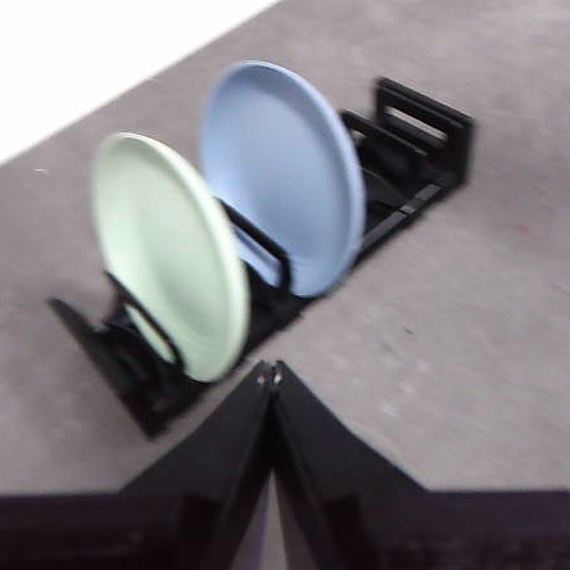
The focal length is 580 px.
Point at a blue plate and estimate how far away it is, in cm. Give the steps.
Pixel: (279, 158)
Edge pixels: (217, 81), (356, 253)
Apparent size = √((356 - 217)² + (253 - 81)²) = 221 px
Physical size ≈ 19.2 cm
Distance = focal length · physical size / apparent size = 580 · 19.2 / 221 = 50.4 cm
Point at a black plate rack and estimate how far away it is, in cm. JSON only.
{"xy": [433, 136], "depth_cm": 58.2}
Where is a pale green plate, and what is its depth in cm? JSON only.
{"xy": [164, 233], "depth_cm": 48.3}
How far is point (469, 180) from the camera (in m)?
0.597
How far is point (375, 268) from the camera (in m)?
0.543
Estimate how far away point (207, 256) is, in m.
0.441
